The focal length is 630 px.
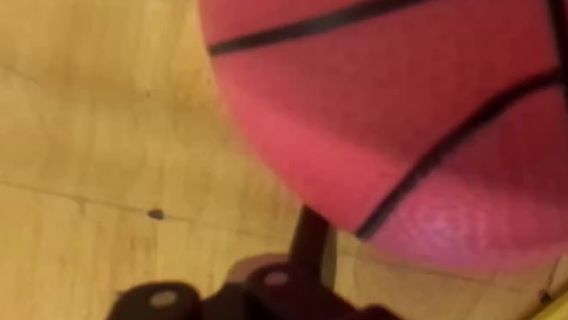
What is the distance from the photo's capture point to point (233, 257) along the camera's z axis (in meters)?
0.25

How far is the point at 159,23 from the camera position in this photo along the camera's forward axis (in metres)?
0.21

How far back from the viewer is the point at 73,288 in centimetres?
27.3

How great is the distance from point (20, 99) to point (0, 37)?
2.2 cm

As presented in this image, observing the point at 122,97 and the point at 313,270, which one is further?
the point at 122,97

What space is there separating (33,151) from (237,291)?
153mm

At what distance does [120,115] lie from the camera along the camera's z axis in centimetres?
23.3

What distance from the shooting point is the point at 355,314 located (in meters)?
0.10

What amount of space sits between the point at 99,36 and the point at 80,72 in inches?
0.61

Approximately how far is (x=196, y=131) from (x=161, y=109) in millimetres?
14

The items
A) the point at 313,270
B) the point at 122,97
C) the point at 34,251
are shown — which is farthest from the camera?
the point at 34,251

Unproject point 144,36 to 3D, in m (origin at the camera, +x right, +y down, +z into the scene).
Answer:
(-0.045, -0.041, 0.219)

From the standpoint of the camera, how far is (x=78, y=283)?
27.1 cm

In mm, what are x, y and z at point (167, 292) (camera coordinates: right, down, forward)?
(-19, 23, 114)

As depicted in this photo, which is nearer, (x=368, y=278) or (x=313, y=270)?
(x=313, y=270)

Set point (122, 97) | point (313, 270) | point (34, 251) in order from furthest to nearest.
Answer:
point (34, 251) > point (122, 97) > point (313, 270)

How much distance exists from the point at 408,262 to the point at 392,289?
0.045 feet

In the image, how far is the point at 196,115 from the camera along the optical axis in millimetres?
228

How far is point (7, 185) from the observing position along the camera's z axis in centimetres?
25.6

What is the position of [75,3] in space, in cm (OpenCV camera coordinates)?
(-6.7, -5.2, 21.8)

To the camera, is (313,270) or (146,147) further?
(146,147)

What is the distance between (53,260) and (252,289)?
6.88 inches

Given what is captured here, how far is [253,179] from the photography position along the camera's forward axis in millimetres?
234
